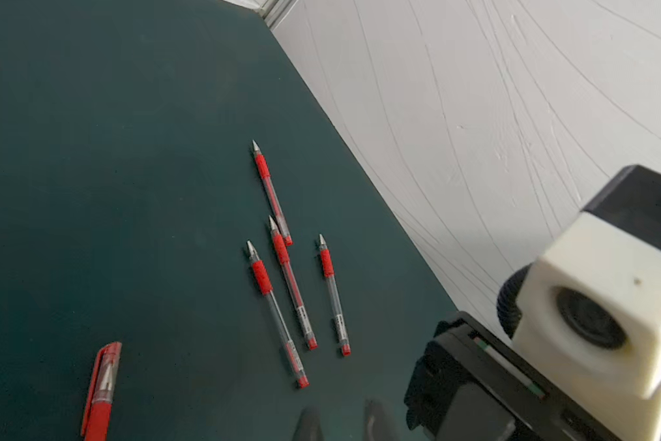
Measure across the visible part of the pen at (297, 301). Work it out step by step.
Real size ≈ 13.5 cm
Opposite edges: (269, 217), (314, 349)
Size in the image = √((314 − 269)² + (349 − 217)²) = 139 px
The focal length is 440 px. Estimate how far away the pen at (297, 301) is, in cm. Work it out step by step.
Distance = focal length × real size ÷ size in the image = 440 × 13.5 ÷ 139 = 42.7 cm
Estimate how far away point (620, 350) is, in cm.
11.7
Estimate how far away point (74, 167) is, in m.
0.338
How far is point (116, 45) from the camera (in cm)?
46.0
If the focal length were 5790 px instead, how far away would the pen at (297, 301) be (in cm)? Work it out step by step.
Distance = focal length × real size ÷ size in the image = 5790 × 13.5 ÷ 139 = 562.3 cm
